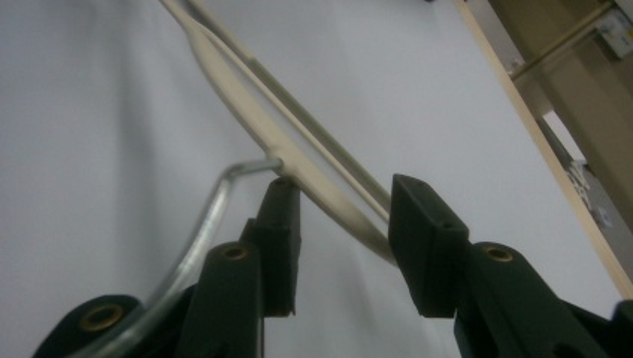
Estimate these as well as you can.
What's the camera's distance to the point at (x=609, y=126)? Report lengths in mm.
1279mm.
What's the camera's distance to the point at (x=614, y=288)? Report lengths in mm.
301mm.
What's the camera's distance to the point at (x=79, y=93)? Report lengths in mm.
152mm.
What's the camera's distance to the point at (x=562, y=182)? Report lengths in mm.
405mm.
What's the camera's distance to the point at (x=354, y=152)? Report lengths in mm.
219mm.
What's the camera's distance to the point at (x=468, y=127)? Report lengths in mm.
310mm.
